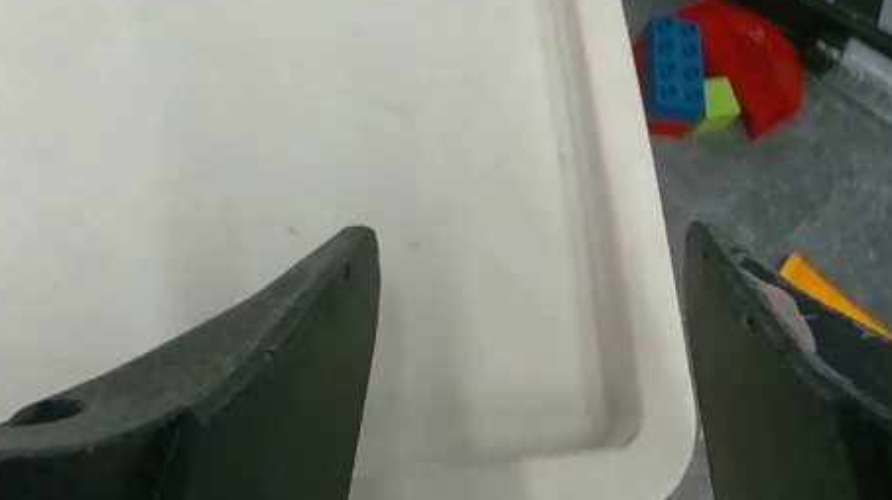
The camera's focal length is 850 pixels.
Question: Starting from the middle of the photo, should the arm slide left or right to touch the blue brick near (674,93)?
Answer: Right

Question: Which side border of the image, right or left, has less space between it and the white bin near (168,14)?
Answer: Left

